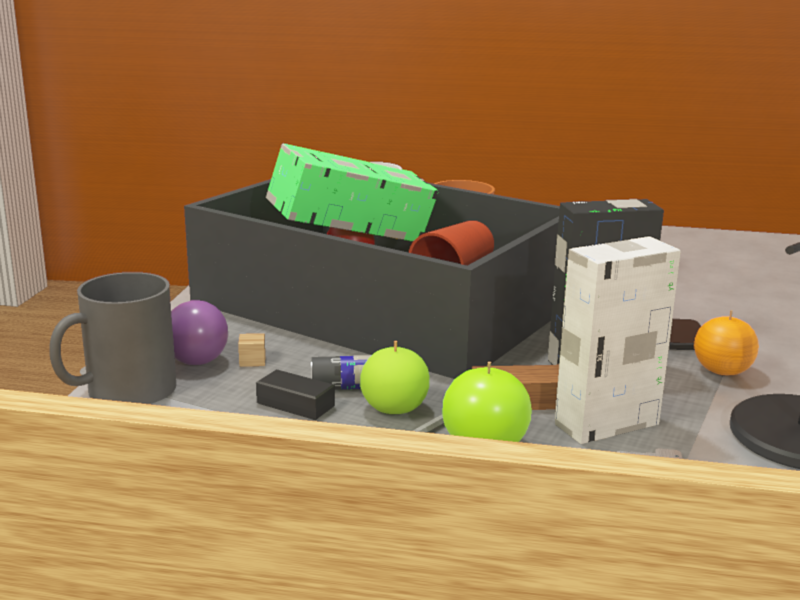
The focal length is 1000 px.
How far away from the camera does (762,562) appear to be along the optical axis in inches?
18.24

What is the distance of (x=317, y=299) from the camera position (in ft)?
3.54

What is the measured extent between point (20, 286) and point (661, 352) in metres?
3.12

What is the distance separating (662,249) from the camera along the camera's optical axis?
0.86 metres

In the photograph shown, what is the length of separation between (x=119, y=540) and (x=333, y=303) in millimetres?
562

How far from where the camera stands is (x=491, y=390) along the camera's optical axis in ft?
2.75

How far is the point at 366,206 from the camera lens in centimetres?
115.7

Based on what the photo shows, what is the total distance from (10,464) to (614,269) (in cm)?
50.9

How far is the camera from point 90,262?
379.8 centimetres

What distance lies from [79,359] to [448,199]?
7.305 ft

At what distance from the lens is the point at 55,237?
12.378 feet

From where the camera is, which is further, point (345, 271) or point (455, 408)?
point (345, 271)

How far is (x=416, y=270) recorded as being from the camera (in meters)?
0.99

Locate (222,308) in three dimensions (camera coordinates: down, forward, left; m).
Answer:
(0.010, 1.167, 0.208)

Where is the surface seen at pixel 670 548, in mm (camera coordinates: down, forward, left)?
(117, 469, -128)

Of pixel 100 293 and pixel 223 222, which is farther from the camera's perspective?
pixel 223 222

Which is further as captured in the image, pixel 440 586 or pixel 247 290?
pixel 247 290

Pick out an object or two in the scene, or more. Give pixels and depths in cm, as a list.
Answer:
- mug (122,338): 91.5 cm
- ball (198,332): 99.3 cm
